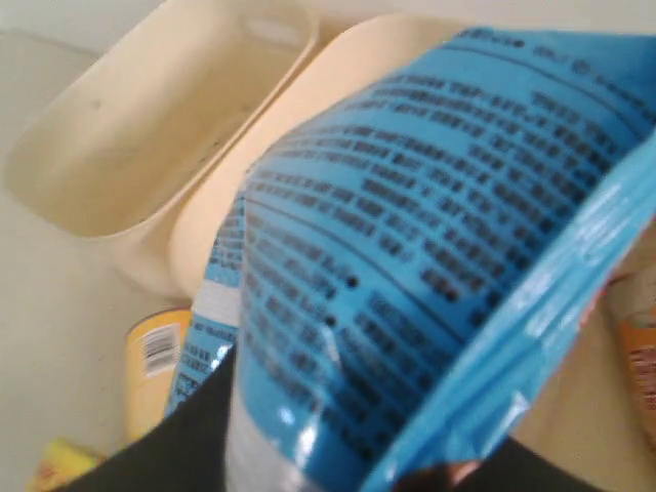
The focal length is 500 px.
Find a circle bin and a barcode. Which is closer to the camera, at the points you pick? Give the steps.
Circle bin: at (108, 164), depth ≈ 47.9 cm
Barcode: at (160, 343), depth ≈ 36.9 cm
Compare the depths: 36.9 < 47.9
Closer to the camera: barcode
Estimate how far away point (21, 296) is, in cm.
51.3
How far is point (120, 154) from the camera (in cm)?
48.6
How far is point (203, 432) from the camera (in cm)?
6.7
